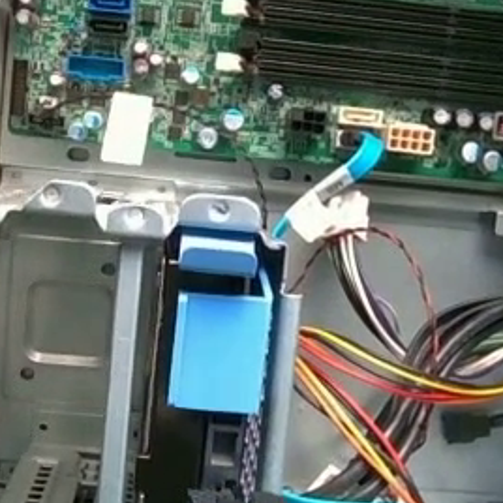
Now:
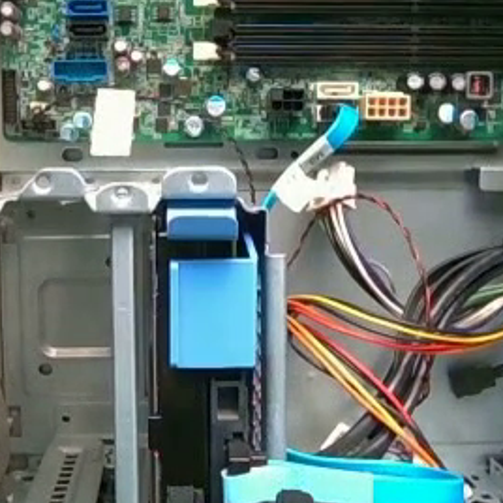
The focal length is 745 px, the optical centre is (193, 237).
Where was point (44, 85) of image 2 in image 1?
[56, 79]
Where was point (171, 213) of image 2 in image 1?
[186, 241]
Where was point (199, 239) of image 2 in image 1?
[213, 272]
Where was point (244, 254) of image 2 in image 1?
[259, 292]
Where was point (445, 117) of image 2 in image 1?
[468, 156]
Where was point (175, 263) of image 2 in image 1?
[184, 295]
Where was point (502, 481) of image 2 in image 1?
out of view
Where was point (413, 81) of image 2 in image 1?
[440, 116]
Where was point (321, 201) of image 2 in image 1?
[332, 230]
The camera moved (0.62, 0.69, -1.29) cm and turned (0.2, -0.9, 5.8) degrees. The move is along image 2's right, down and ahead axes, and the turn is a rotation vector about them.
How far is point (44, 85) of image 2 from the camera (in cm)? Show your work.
Match in image 1: (56, 79)
Lens distortion: small
Without the rotation = (56, 79) rotated by (-0.2, 0.9, -5.8) degrees = (53, 96)
Shift in y = 96 − 85 = 11 px
Pixels from centre = 96 − 237 = -141 px
Depth = (focal length × move down − pixels from centre × move ahead) ÷ shift = (745 × 0.69 − (-141) × (-1.29)) ÷ 11 = (514.05 − 181.89) ÷ 11 = 332.16 ÷ 11 = 30.2 cm
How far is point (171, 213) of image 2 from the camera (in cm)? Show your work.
Match in image 1: (186, 241)
Lens distortion: small
Without the rotation = (186, 241) rotated by (-0.2, 0.9, -5.8) degrees = (198, 244)
Shift in y = 244 − 213 = 31 px
Pixels from centre = 244 − 237 = 7 px
Depth = (focal length × move down − pixels from centre × move ahead) ÷ shift = (745 × 0.69 − 7 × (-1.29)) ÷ 31 = (514.05 − (-9.03)) ÷ 31 = 523.08 ÷ 31 = 16.9 cm
